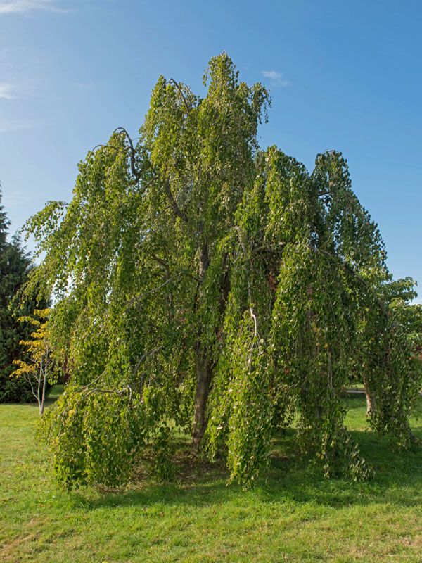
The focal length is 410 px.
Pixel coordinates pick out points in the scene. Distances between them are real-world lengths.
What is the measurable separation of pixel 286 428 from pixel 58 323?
5.19 meters

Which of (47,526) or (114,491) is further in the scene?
(114,491)

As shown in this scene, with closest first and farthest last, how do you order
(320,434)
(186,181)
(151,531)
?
(151,531) < (320,434) < (186,181)

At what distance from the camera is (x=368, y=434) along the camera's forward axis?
7.42 m

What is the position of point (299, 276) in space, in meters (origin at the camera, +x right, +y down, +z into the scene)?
(0.90, -0.05, 4.20)

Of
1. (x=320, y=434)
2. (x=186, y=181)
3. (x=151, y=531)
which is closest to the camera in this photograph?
(x=151, y=531)

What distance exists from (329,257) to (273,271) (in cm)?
86

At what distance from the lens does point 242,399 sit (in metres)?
3.86

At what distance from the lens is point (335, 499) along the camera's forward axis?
4344mm

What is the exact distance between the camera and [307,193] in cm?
479

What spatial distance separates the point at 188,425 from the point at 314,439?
231cm

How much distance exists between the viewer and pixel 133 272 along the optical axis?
4.79 meters

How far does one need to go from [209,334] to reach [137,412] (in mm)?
1120

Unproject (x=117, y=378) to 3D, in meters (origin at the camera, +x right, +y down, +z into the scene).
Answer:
(-1.01, 1.05, 4.46)

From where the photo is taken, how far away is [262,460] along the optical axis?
387 centimetres

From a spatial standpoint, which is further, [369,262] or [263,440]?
[369,262]

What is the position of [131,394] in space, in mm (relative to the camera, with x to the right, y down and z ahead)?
(-819, 1158, 4250)

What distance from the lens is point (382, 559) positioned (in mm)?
3152

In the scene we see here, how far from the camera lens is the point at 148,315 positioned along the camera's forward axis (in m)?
5.59

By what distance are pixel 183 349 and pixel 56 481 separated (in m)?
2.12

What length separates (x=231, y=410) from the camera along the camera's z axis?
4.23 m

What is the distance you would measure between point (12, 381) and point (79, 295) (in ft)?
32.1

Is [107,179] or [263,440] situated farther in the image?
[107,179]
